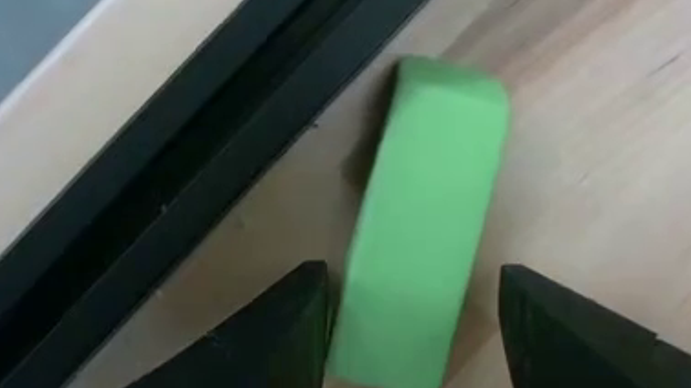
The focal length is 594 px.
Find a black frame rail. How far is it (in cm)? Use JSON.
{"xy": [229, 144], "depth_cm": 9.9}
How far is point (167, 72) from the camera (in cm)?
9.7
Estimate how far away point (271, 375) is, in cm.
6.8
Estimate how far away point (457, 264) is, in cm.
9.9
